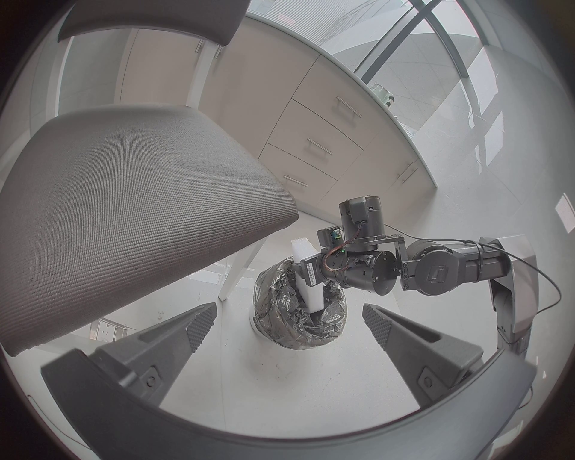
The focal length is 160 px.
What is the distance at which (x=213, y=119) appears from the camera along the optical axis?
1.753 ft

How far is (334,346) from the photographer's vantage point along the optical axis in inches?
21.46

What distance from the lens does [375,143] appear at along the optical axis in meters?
0.67

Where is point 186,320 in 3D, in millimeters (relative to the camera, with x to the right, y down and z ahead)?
(-52, 46, 64)

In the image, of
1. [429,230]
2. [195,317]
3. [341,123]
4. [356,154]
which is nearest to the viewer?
[195,317]

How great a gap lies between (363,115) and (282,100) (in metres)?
0.37

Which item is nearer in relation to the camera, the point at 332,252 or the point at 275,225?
the point at 275,225

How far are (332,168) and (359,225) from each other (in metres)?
0.71

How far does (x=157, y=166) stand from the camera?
106 millimetres

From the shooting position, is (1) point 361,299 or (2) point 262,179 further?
(1) point 361,299

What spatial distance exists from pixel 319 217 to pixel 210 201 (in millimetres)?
1076

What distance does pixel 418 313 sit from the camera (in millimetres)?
832

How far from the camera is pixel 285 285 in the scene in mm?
340

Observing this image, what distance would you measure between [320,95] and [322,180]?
0.44 metres

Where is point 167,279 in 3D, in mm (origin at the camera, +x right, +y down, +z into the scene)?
(-78, 32, 83)

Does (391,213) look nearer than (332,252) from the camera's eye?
No

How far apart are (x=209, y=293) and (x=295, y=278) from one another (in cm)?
31.3

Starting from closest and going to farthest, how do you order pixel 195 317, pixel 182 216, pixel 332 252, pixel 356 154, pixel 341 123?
1. pixel 195 317
2. pixel 182 216
3. pixel 332 252
4. pixel 341 123
5. pixel 356 154

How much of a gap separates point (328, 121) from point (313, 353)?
0.96 m

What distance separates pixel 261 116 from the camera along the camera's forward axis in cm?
55.8

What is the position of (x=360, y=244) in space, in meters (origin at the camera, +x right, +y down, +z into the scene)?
(0.090, 0.016, 0.182)

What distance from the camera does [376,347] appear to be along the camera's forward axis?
637 millimetres

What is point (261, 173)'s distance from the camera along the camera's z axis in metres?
0.18
